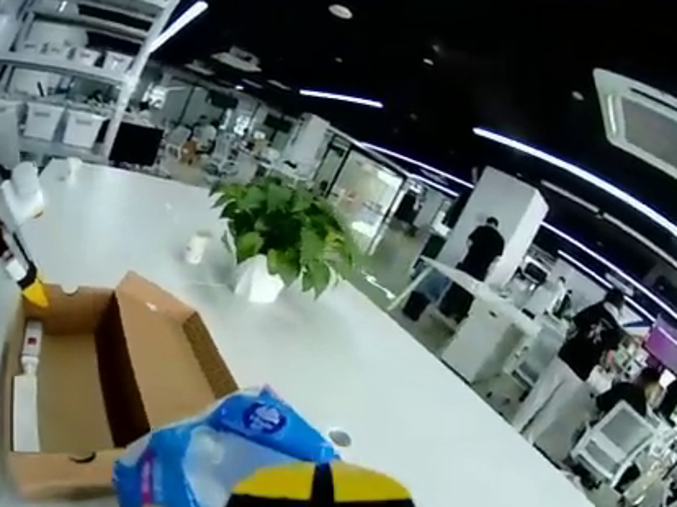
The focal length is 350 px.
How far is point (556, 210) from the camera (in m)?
4.947
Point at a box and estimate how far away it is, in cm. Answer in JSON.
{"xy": [131, 365], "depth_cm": 35.5}
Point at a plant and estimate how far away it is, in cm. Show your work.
Pixel: (280, 221)
Edges: (268, 263), (301, 188)
Span in the image = √((301 − 268)² + (263 − 188)²) = 82 px
Actual span ≈ 18.4 cm
Depth = focal length × actual span ÷ span in the image = 350 × 18.4 ÷ 82 = 78.5 cm
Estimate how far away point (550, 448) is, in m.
2.198
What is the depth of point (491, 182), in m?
5.107
